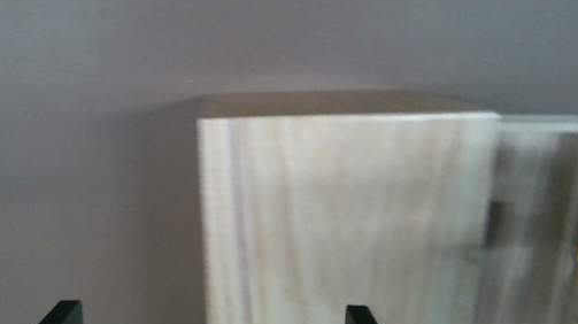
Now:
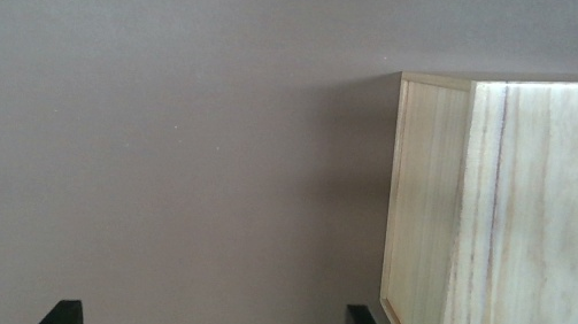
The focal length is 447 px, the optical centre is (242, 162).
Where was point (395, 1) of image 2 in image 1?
[195, 22]
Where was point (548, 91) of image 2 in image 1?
[277, 126]
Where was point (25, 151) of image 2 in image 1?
out of view
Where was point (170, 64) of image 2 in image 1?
out of view
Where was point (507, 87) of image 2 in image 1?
[232, 124]
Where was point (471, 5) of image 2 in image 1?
[274, 23]
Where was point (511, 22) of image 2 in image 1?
[317, 39]
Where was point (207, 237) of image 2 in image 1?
[31, 273]
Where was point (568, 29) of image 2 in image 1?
[375, 44]
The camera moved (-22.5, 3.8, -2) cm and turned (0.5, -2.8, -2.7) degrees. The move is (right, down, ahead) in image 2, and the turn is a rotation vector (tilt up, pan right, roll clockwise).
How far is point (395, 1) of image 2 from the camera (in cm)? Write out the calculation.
In image 1: (195, 22)
Lens distortion: small
Without the rotation = (195, 22) rotated by (-0.5, 2.8, 2.7) degrees = (224, 25)
Parallax in x = 224 - 395 = -171 px
Pixels from centre = 224 - 242 = -18 px
Depth = (focal length * move right - pixels from centre * move ahead) / parallax = (447 * (-22.5) - (-18) * (-2)) / (-171) = (-10057.5 - 36) / (-171) = -10093.5 / (-171) = 59.0 cm
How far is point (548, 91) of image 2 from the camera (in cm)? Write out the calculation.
In image 1: (277, 126)
Lens distortion: small
Without the rotation = (277, 126) rotated by (-0.5, 2.8, 2.7) degrees = (301, 132)
Parallax in x = 301 - 548 = -247 px
Pixels from centre = 301 - 242 = 59 px
Depth = (focal length * move right - pixels from centre * move ahead) / parallax = (447 * (-22.5) - 59 * (-2)) / (-247) = (-10057.5 - (-118)) / (-247) = -9939.5 / (-247) = 40.2 cm
